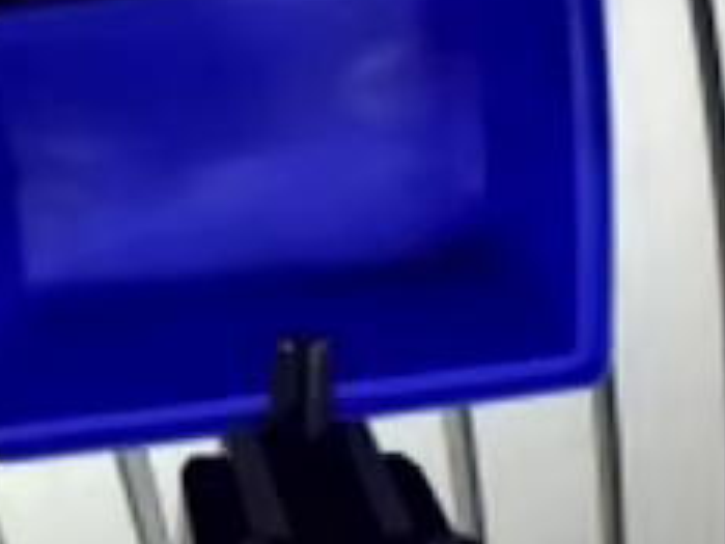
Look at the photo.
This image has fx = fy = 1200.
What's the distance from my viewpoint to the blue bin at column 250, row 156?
33.0 centimeters

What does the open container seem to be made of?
Plastic

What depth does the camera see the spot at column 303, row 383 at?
17.0 centimeters

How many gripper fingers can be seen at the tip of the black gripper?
There are two gripper fingers.

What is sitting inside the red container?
The container is blue, and it looks empty.

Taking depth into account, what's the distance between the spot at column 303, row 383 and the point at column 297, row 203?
17.1 centimeters

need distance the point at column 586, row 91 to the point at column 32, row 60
14.5 centimeters

